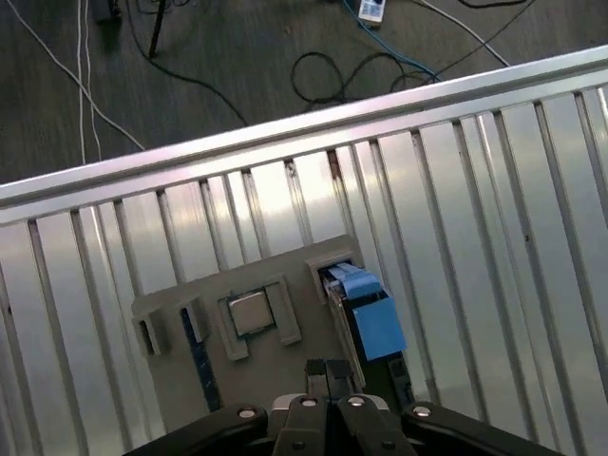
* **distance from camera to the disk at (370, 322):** 0.183 m
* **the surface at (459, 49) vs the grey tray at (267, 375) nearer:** The grey tray at (267, 375)
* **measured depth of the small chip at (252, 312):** 0.322 m
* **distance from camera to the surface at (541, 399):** 0.343 m
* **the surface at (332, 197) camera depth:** 0.345 m
